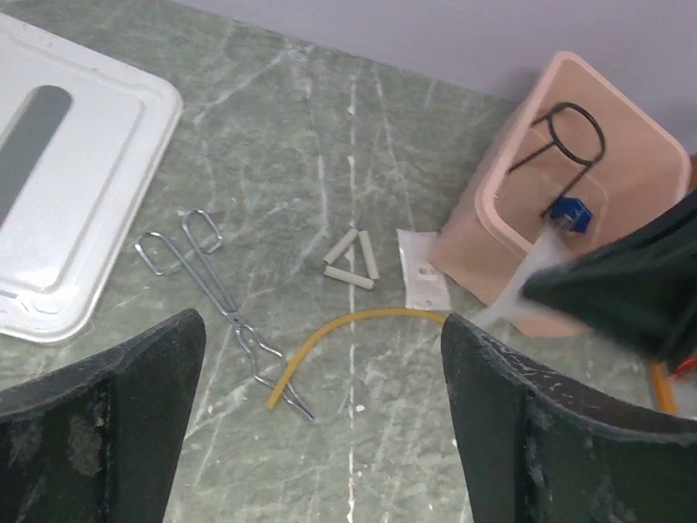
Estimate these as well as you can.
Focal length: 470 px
Q: Counting the white lid and the white triangle, how many lie further right in the image than the white triangle: none or one?
A: none
Q: If the camera were rotated 180 degrees about its viewing axis, would the white packet @ (420, 274) appear to the right of the gripper?
A: no
Q: If you cut the photo vertically between the white lid and the white packet @ (420, 274), would the white packet @ (420, 274) be on the left-hand piece?
A: no
